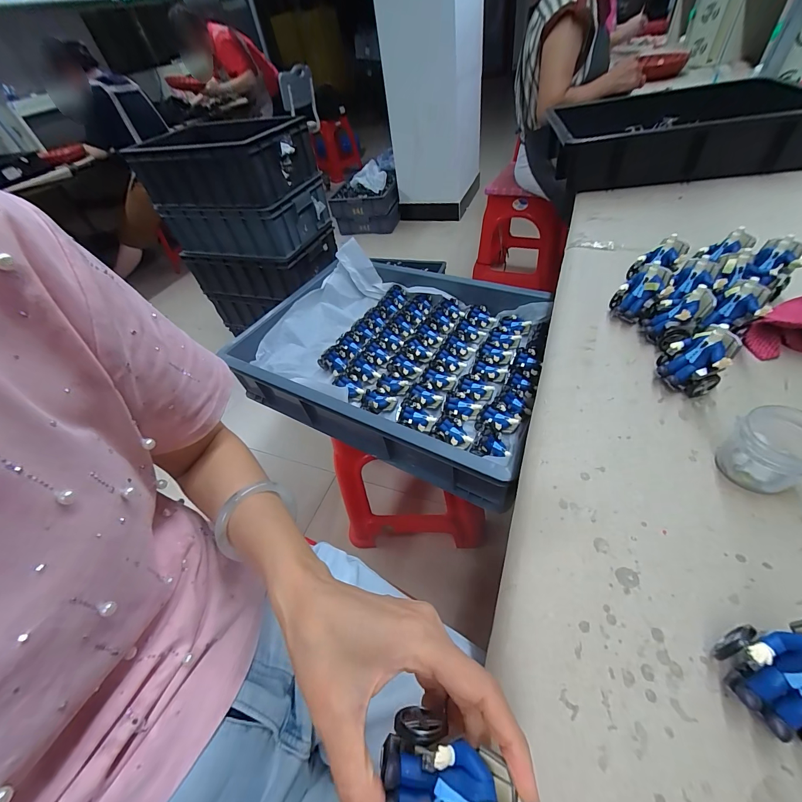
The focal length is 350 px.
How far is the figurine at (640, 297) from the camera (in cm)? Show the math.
Edges: (662, 266), (616, 317)
True span: about 8.1 cm
Apparent span = sqrt((662 - 616)^2 + (317 - 266)^2) = 69 px
Depth = focal length * true span / apparent span = 350 * 8.1 / 69 = 41.1 cm
